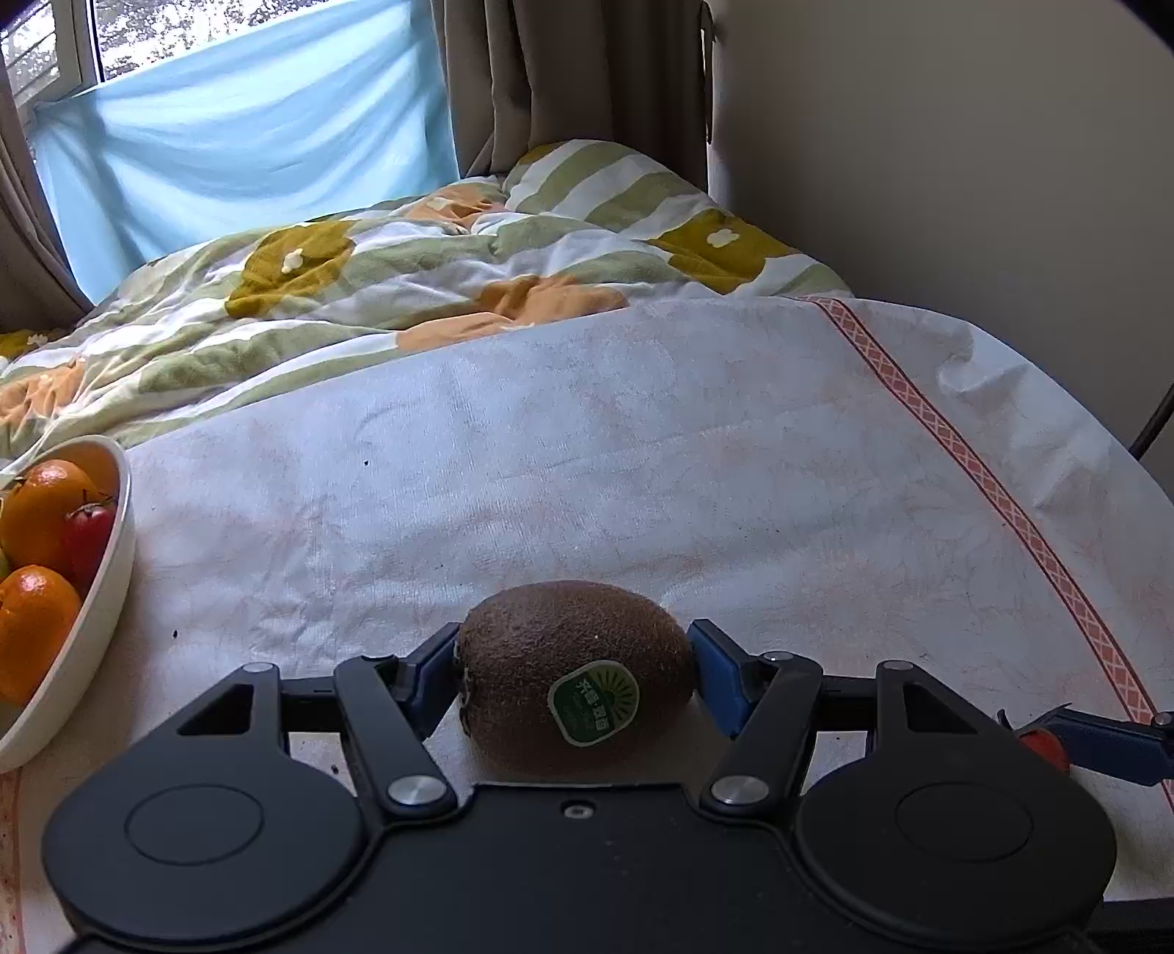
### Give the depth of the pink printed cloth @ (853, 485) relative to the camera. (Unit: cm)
21 cm

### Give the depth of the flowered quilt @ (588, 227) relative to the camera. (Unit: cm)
74 cm

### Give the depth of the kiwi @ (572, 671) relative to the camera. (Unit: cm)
11 cm

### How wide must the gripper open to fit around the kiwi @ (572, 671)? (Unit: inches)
2 in

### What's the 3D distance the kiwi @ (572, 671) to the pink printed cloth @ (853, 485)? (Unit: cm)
16 cm

